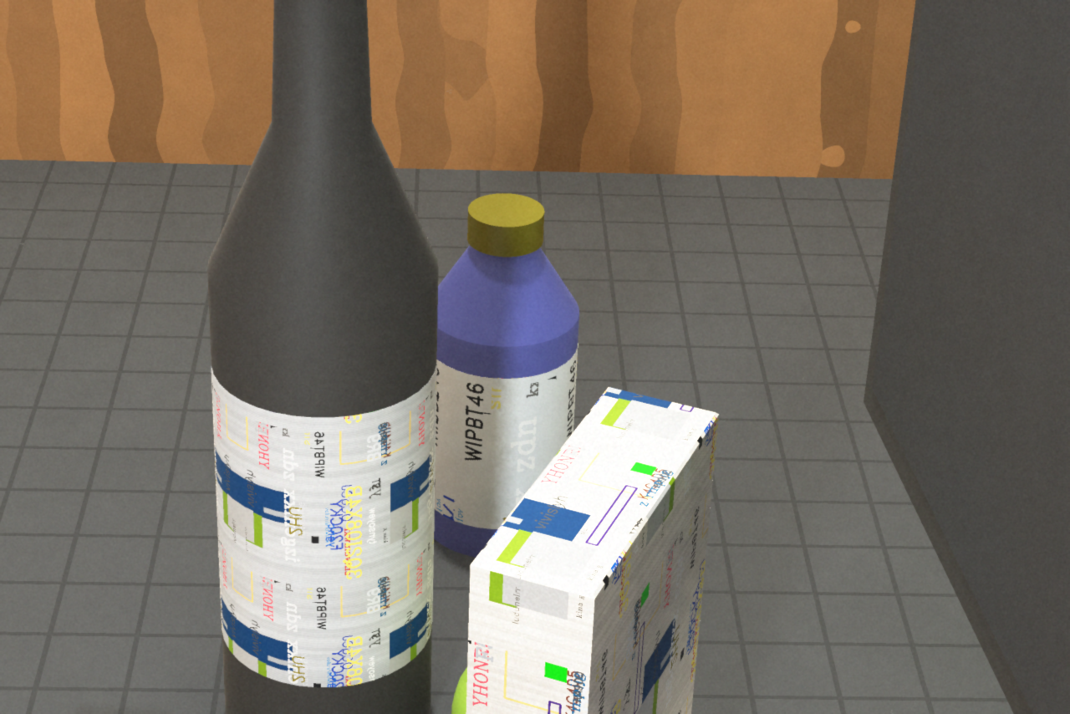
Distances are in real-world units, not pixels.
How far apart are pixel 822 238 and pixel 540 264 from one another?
346mm

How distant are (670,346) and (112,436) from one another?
10.69 inches

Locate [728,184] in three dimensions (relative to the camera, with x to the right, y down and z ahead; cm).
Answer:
(10.8, -9.6, 123.4)

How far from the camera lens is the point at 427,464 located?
75.4cm

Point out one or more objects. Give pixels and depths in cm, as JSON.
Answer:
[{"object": "bottle", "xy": [500, 371], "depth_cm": 86.6}]

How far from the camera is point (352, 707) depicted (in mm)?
776

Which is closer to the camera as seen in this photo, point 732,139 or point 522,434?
point 522,434

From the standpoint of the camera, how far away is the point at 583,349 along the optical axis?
106.5cm

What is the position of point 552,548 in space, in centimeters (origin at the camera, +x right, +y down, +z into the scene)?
(0.5, 5.0, 58.4)

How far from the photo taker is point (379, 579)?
754mm

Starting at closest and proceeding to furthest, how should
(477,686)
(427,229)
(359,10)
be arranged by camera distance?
1. (477,686)
2. (359,10)
3. (427,229)

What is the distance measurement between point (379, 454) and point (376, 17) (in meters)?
0.51

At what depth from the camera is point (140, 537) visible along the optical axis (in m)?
0.91

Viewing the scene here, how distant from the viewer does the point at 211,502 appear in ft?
3.08

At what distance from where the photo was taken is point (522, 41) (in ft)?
3.94

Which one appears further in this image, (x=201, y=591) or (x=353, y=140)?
(x=201, y=591)

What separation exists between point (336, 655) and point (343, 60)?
211mm

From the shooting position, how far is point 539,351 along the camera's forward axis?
0.87 m
